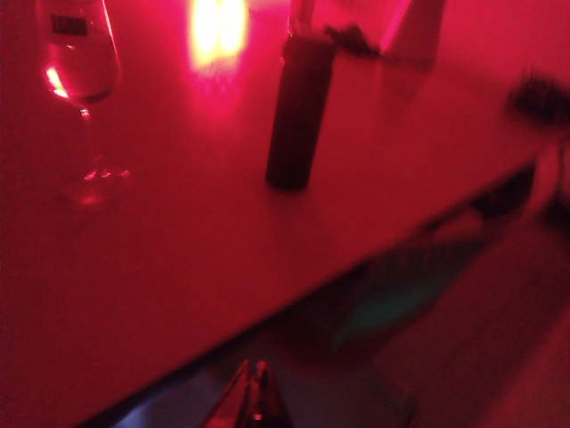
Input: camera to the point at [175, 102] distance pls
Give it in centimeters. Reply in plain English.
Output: The distance between the lens and the point at [175, 102] is 74 cm.
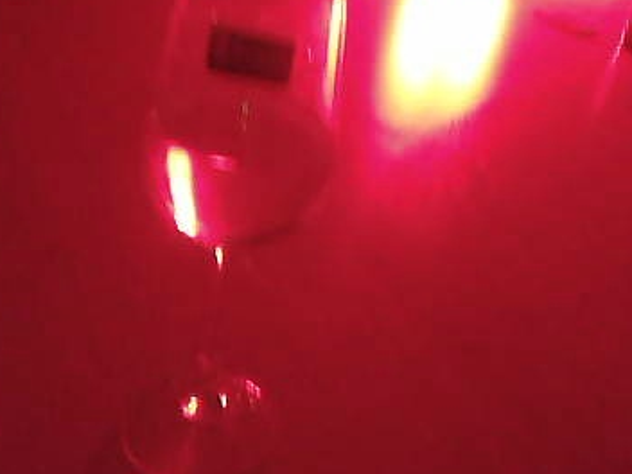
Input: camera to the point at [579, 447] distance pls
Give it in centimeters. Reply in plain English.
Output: The distance between the lens and the point at [579, 447] is 43 cm.
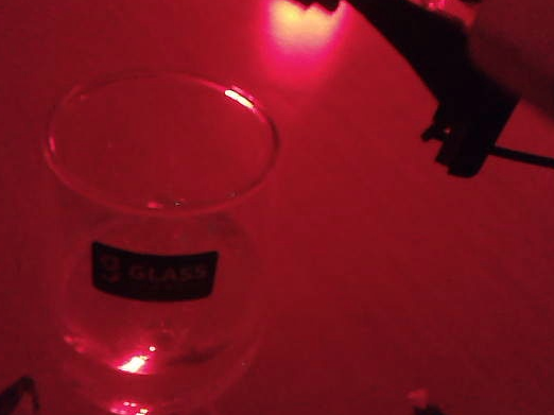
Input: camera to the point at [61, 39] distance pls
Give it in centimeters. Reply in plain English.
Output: The distance between the lens and the point at [61, 39] is 57 cm.
